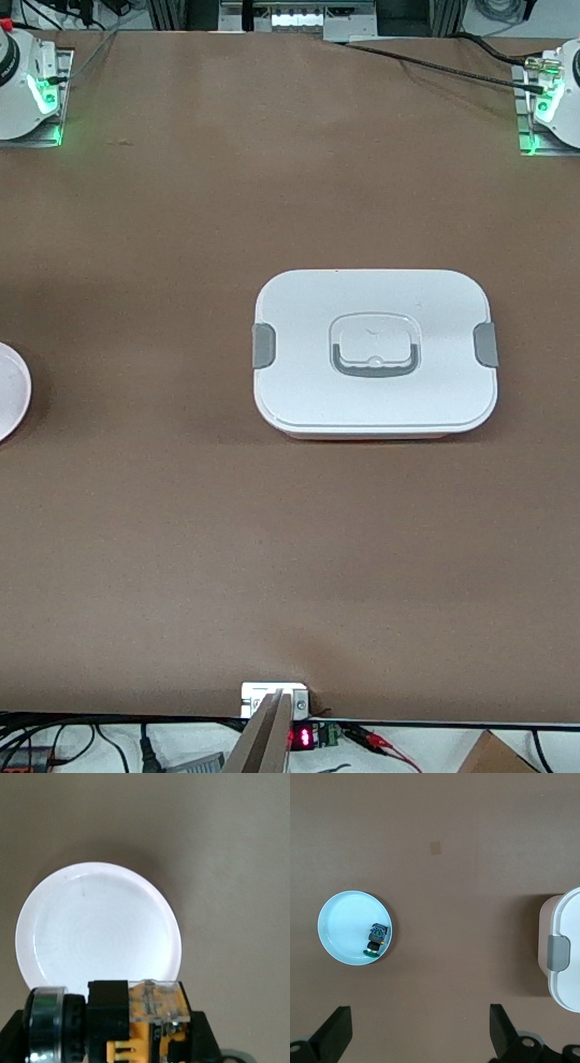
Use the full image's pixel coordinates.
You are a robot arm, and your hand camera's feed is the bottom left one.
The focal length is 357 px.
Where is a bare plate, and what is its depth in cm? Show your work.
Pixel: (98, 934)
Opposite edges: (15, 940), (173, 913)
Size in pixels = √((173 − 15)² + (940 − 913)²) = 160 px
Physical size ≈ 17.8 cm
Depth = focal length × physical size / size in pixels = 357 × 17.8 / 160 = 39.7 cm
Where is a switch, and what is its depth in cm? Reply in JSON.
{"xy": [116, 1037], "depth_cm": 13.4}
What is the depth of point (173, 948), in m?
0.386
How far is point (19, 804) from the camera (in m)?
0.394
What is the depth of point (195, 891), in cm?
38.5
